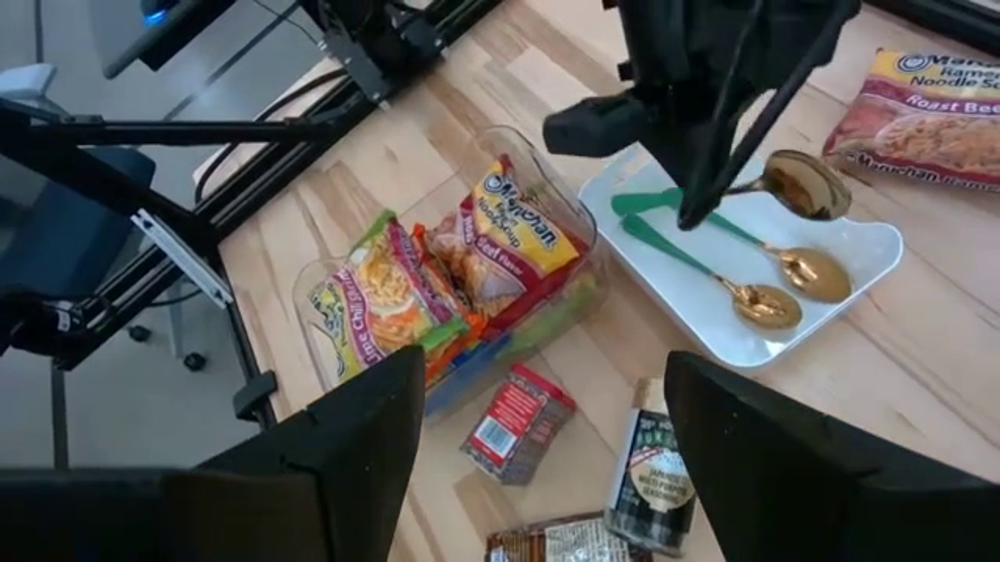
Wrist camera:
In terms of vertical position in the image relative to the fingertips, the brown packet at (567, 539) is further down.
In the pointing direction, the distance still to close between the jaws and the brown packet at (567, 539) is 8 inches.
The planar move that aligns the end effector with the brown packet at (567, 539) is 2 inches to the right and 10 inches down.
